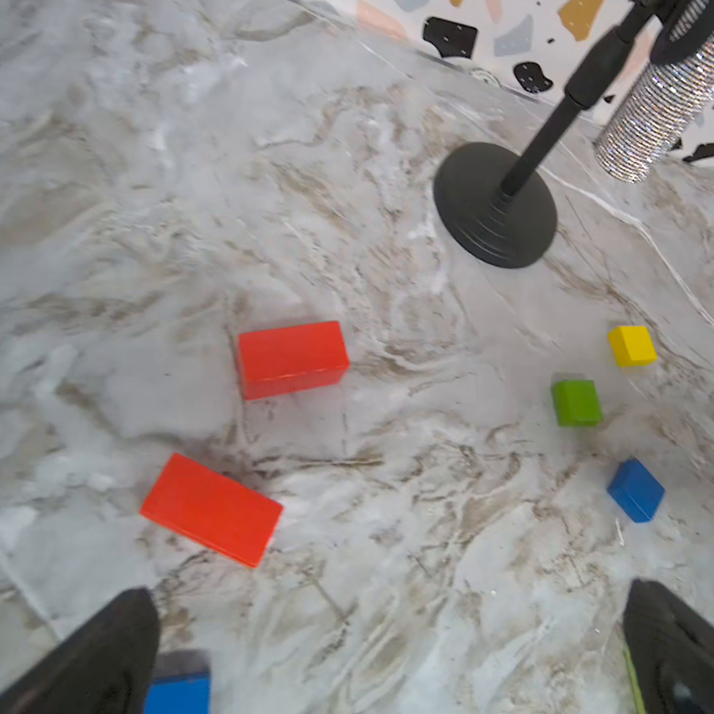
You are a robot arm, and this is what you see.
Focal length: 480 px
Input: Work out where to send the fingers, relative to themselves, to reach the dark blue block near (180,698).
(A) 94mm to the left; 137mm up; 63mm forward
(B) 94mm to the right; 137mm up; 63mm forward
(C) 94mm to the left; 137mm down; 63mm forward
(D) 94mm to the right; 137mm down; 63mm forward
Output: C
Input: How much lateral travel brings the tool tip in line with the lime-green brick near (574,393)?
(A) 136mm to the right
(B) 136mm to the left
Output: A
Input: would 200mm of forward travel leave the gripper short of the lime-green brick near (574,393)
(A) Yes
(B) No
Output: A
Input: tool tip to the blue cube near (635,490), distance please
(A) 300mm
(B) 628mm
Output: A
